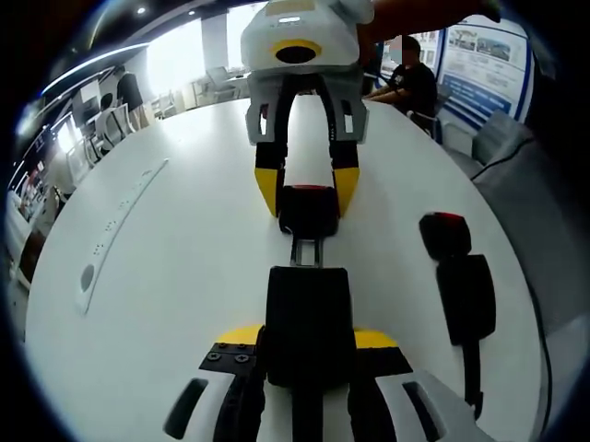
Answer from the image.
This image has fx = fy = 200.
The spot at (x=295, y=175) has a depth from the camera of 0.237 meters.
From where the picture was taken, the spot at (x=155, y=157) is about 0.307 meters away.
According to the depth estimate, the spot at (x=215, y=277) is 0.152 meters from the camera.
